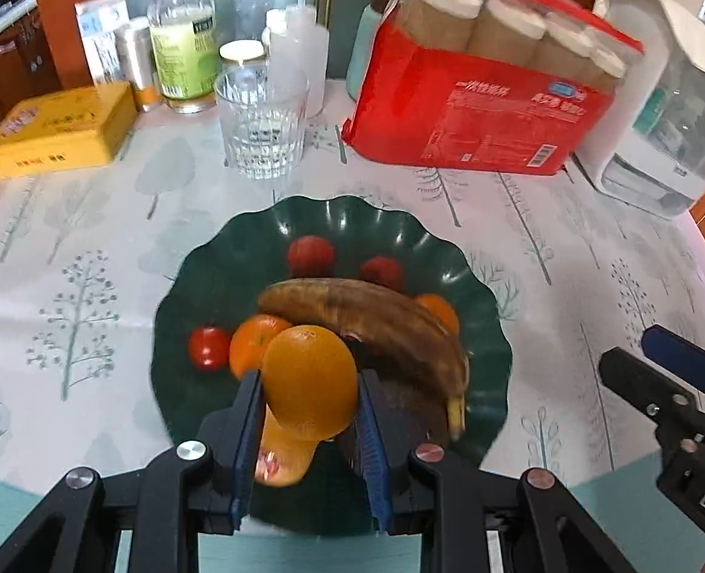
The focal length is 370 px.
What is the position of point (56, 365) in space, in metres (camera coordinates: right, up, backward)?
(-0.215, -0.059, -0.207)

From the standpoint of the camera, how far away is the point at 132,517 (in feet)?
0.184

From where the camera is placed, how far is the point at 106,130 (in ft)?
0.962

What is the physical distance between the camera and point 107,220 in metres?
0.280

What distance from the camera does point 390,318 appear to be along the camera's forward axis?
20.3 centimetres

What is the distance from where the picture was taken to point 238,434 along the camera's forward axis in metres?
0.079

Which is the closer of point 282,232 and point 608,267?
point 282,232

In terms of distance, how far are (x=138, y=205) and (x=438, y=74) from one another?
0.931ft

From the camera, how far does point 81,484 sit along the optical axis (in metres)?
0.052

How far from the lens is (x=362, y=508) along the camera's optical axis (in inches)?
7.57

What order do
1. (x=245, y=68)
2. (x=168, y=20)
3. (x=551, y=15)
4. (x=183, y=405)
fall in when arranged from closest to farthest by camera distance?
1. (x=183, y=405)
2. (x=551, y=15)
3. (x=168, y=20)
4. (x=245, y=68)

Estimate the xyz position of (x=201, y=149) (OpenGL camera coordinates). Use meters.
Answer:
(-0.151, 0.142, -0.342)

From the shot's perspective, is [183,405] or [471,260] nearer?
[183,405]

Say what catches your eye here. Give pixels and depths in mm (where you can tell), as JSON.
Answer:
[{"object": "green scalloped plate", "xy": [483, 362], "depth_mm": 252}, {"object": "yellow box", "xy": [64, 128], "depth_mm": 273}, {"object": "drinking glass", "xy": [262, 125]}, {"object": "browned banana", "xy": [367, 325], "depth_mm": 207}]

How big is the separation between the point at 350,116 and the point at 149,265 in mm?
282

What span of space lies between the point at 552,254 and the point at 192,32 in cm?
43.1

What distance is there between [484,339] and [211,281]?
20.0 cm

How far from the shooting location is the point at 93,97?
0.305m
